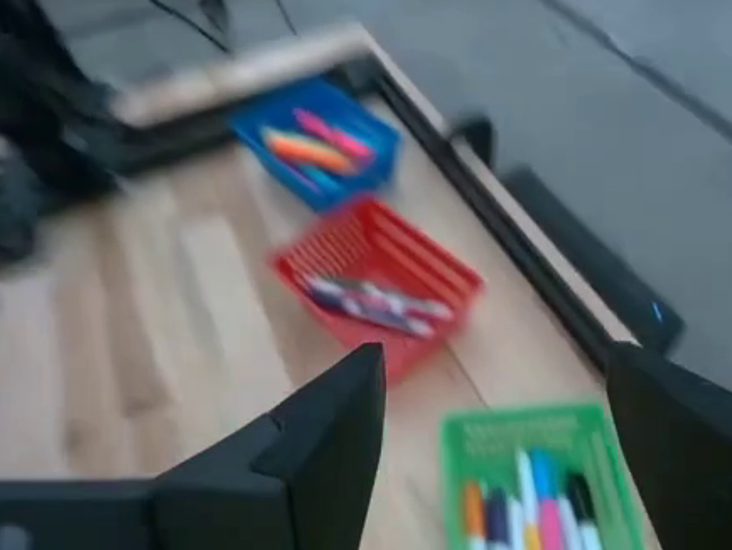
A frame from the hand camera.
To line up with the gripper, the red basket at pixel (361,245) should be shifted sideways, as seen in the image, to the right.
If the red basket at pixel (361,245) were picked up and set down at the green basket at pixel (567,431), it would have traveled across the image to the right.
For the red basket at pixel (361,245) to get to the marker at pixel (579,491), it must be dragged across the image to the right.
The answer for where the red basket at pixel (361,245) is vertically in the image relative to the marker at pixel (579,491) is up.
Sliding the green basket at pixel (567,431) over to the red basket at pixel (361,245) would move it in the image in this vertical direction: up.
